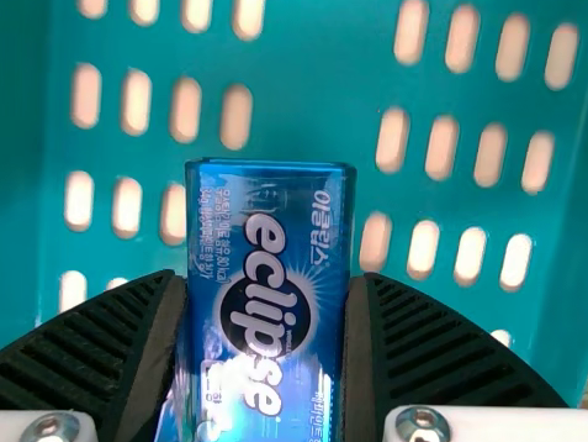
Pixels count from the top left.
Q: Tell me the distance from the camera to pixel column 234, row 137. Give it in centimeters. Round it. Reply in plain English.
A: I'd estimate 17 cm.
Q: Does pixel column 292, row 153 lie beyond 10 cm of the camera? True or false?
A: true
Q: Quick one: depth of the blue box at column 266, row 325, in centimeters? Round it. Reply in plain English.
A: 11 cm from the camera.
Q: Please tell me the depth of pixel column 440, row 377 as seen from the camera. Give it in centimeters. Round it. Reply in plain English.
A: It's roughly 8 cm from the lens.
